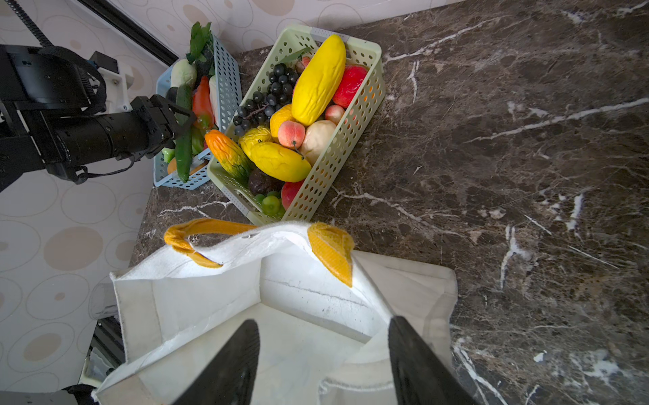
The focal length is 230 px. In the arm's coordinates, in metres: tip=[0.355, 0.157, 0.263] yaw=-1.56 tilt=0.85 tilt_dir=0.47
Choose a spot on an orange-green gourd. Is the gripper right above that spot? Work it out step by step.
Orange-green gourd: at (228, 154)
Going straight down, the gripper lands at: (404, 287)
Offset right in the picture ≈ -0.254 m
Offset up in the picture ≈ 0.198 m
Picture right, in the arm's axes = (cos(yaw), sin(yaw)) = (cos(-1.56), sin(-1.56)) = (0.011, -1.000)
Picture up, in the arm's axes = (-sin(yaw), cos(yaw)) = (1.000, 0.011)
Move = offset right × picture right + offset up × picture up = -0.254 × (0.011, -1.000) + 0.198 × (1.000, 0.011) = (0.195, 0.256) m
Target = tip + move = (0.355, 0.157) + (0.195, 0.256) = (0.550, 0.413) m
Distance to move = √(0.195² + 0.256²) = 0.322 m
Lined up (within 0.02 m)? 0.322 ≥ 0.02, so no
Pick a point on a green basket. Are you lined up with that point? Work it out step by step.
Green basket: at (337, 154)
Going straight down, the gripper lands at: (404, 287)
Offset right in the picture ≈ -0.074 m
Offset up in the picture ≈ 0.180 m
Picture right, in the arm's axes = (cos(yaw), sin(yaw)) = (cos(-1.56), sin(-1.56)) = (0.011, -1.000)
Picture up, in the arm's axes = (-sin(yaw), cos(yaw)) = (1.000, 0.011)
Move = offset right × picture right + offset up × picture up = -0.074 × (0.011, -1.000) + 0.180 × (1.000, 0.011) = (0.179, 0.076) m
Target = tip + move = (0.355, 0.157) + (0.179, 0.076) = (0.534, 0.233) m
Distance to move = √(0.179² + 0.076²) = 0.194 m
Lined up (within 0.02 m)? 0.194 ≥ 0.02, so no
